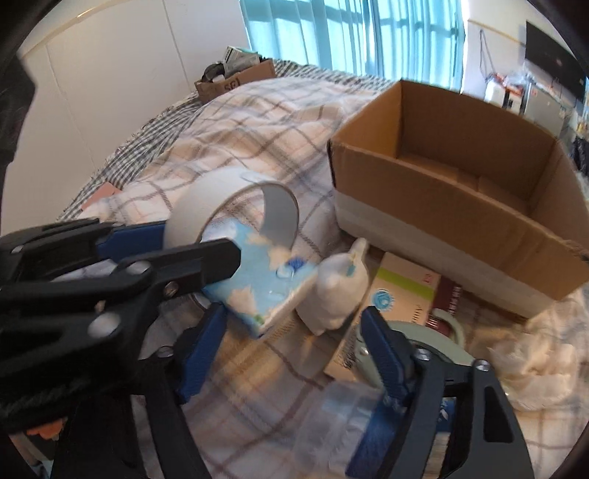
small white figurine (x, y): 335,295
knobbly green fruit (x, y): no knobbly green fruit visible
